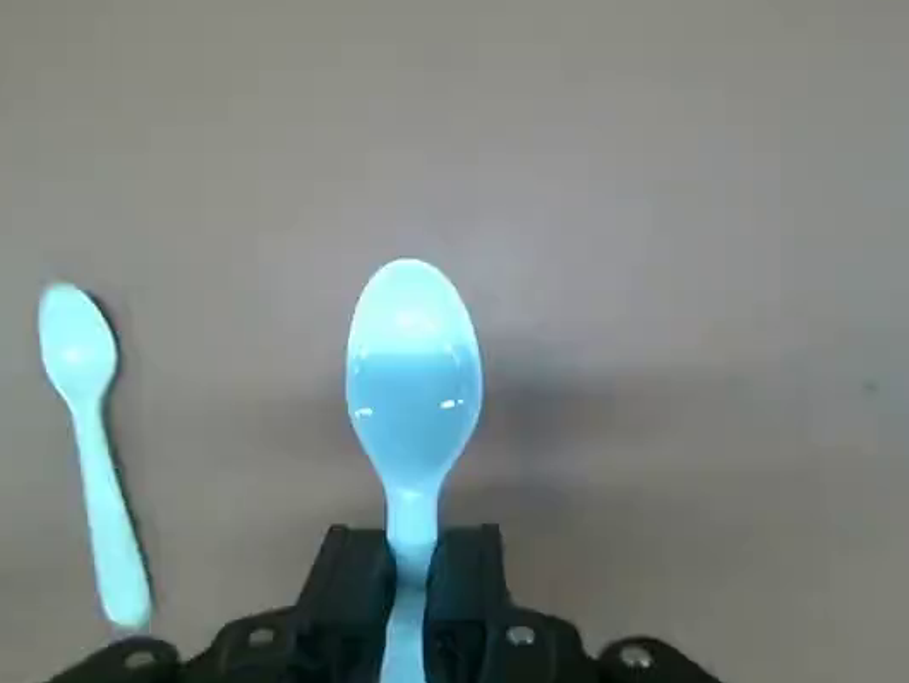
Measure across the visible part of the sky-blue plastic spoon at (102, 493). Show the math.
Real size ~ 16.0 cm
Edges: (68, 285), (124, 627)
Apparent size = sqrt((124 - 68)**2 + (627 - 285)**2) = 347 px
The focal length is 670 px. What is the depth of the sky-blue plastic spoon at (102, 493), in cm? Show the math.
Depth = focal length * real size / apparent size = 670 * 16.0 / 347 = 30.9 cm
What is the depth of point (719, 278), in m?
0.298
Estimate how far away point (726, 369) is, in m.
0.299
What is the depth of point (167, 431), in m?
0.306
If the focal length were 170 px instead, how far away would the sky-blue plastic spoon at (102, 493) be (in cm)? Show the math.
Depth = focal length * real size / apparent size = 170 * 16.0 / 347 = 7.8 cm
